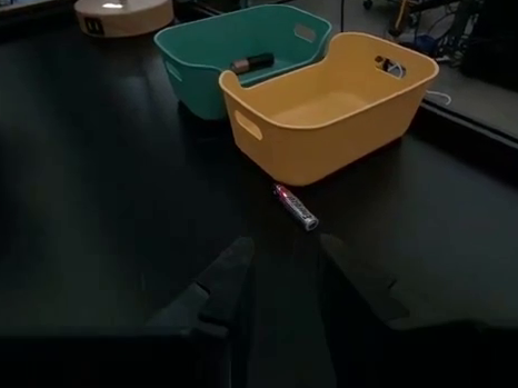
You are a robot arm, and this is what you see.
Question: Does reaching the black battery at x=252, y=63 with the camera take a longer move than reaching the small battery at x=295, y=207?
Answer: yes

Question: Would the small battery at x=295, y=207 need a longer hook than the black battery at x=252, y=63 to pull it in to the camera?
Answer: no

